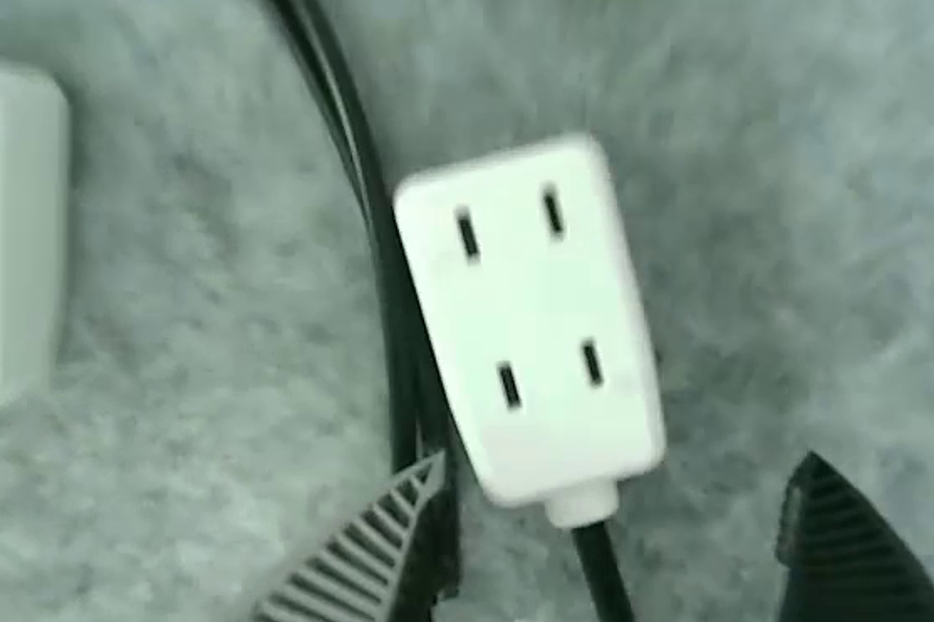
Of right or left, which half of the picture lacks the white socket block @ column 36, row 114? Right
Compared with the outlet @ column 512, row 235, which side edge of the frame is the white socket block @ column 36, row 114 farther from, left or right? Right
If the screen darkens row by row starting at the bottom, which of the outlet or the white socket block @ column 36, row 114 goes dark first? The outlet
